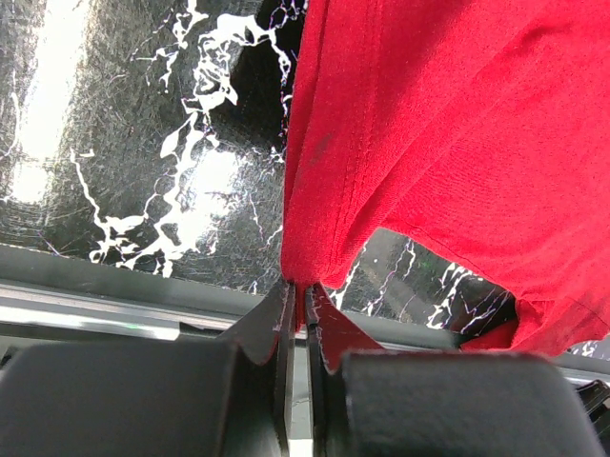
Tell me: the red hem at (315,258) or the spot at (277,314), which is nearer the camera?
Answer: the spot at (277,314)
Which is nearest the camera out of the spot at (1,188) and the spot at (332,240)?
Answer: the spot at (332,240)
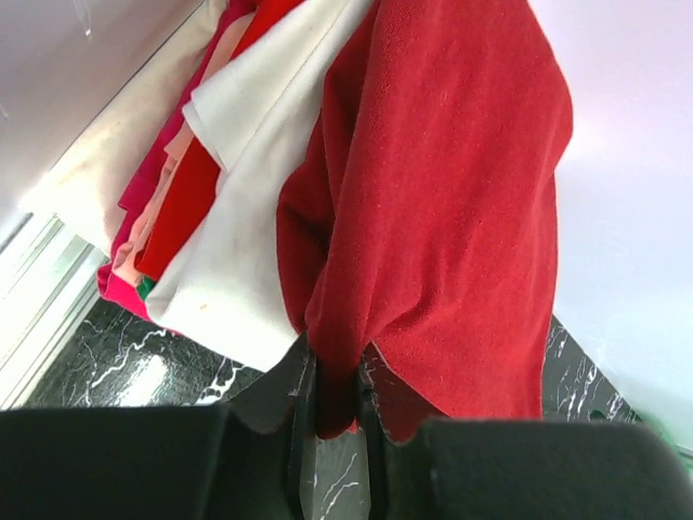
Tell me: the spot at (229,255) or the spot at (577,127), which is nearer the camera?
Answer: the spot at (229,255)
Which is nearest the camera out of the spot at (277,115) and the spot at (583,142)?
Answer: the spot at (277,115)
